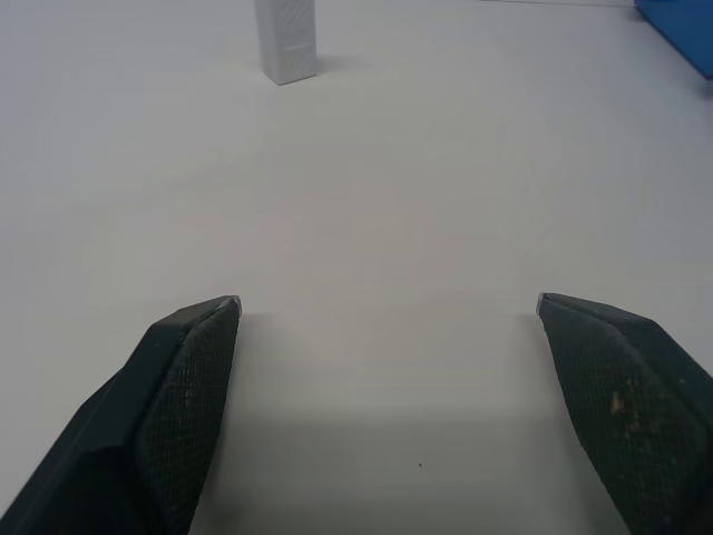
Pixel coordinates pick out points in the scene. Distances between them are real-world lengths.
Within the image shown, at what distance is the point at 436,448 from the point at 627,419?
3.6cm

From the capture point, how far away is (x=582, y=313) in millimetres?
82

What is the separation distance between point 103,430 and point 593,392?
7.8 centimetres

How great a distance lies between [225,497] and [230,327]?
1.27 inches

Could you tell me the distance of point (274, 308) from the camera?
0.108 m

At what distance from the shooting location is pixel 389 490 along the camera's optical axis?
0.277 ft

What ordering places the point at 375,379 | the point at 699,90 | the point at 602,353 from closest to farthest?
1. the point at 602,353
2. the point at 375,379
3. the point at 699,90

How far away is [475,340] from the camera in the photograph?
10.4 centimetres

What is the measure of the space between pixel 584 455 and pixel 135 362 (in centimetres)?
8.7

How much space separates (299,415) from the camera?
0.092 m

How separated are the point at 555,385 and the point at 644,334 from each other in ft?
0.104

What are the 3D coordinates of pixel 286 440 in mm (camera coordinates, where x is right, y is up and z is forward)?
(-14, -35, 90)

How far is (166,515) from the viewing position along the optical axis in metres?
0.063

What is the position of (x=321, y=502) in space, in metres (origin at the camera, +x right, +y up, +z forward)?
(-0.007, -0.044, 0.083)

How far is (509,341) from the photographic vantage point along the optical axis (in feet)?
0.340

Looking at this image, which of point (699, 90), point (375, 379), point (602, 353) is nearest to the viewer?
point (602, 353)

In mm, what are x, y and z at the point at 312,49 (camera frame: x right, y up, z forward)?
(-18, 91, 180)

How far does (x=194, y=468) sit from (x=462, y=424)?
53 mm

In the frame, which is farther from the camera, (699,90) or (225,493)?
(699,90)

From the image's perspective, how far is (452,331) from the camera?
0.345ft

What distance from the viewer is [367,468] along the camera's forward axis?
0.285ft

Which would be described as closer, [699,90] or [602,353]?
[602,353]
